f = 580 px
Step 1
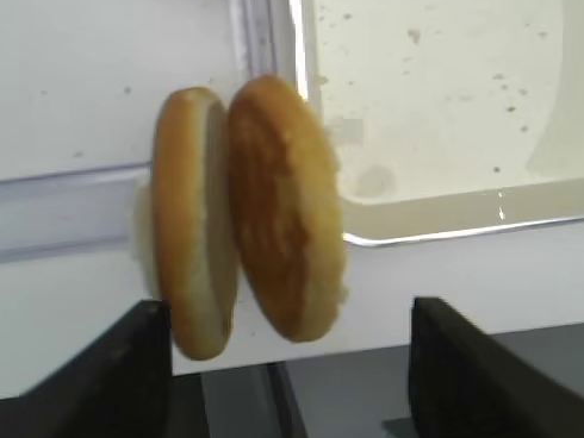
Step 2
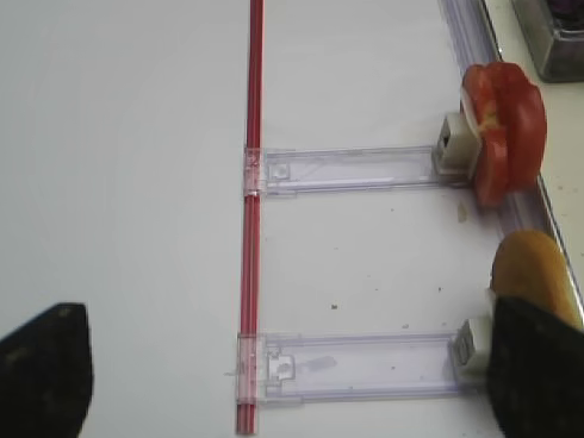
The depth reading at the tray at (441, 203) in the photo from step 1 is 24.9 centimeters.
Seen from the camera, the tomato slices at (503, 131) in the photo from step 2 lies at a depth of 34.3 centimeters.
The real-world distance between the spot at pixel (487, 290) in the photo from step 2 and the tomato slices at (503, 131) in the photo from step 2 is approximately 9.4 centimeters.
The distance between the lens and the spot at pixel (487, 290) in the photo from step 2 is 34.1 centimeters.
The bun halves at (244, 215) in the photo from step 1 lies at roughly 20.8 centimeters from the camera.
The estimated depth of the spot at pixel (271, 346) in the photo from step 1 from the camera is 27.0 centimeters.
